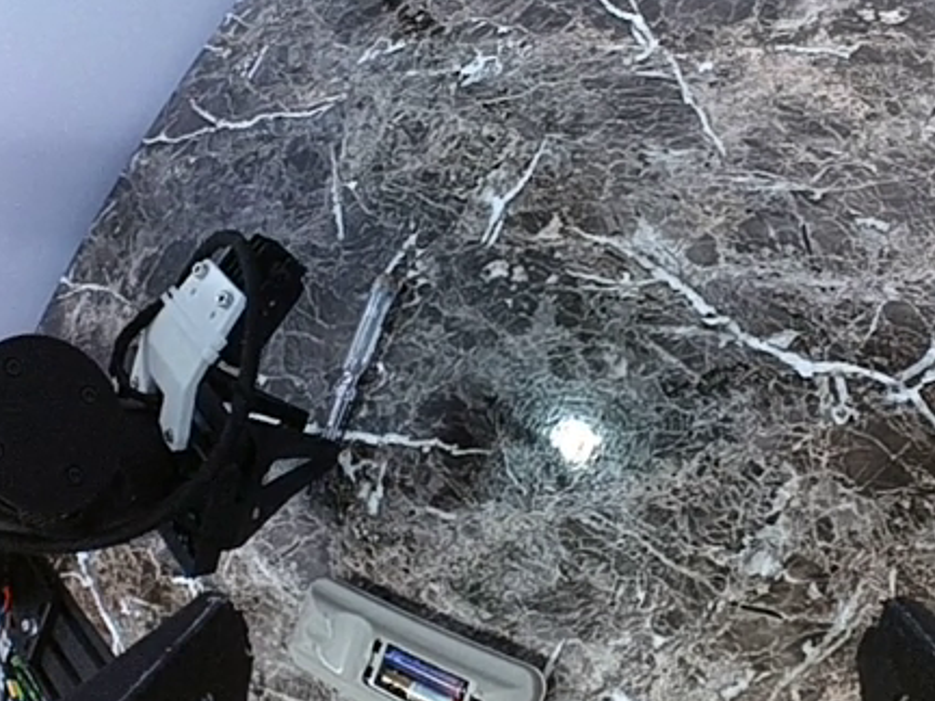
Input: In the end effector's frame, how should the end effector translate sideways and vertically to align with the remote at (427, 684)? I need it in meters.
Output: left 0.056 meters; down 0.194 meters
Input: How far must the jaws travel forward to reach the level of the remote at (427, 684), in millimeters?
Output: 116 millimeters
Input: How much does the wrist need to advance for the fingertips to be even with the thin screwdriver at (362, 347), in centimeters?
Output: 28.6 centimeters
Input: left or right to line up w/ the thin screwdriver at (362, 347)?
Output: left
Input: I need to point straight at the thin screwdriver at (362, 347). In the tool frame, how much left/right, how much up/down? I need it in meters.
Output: left 0.110 meters; down 0.126 meters
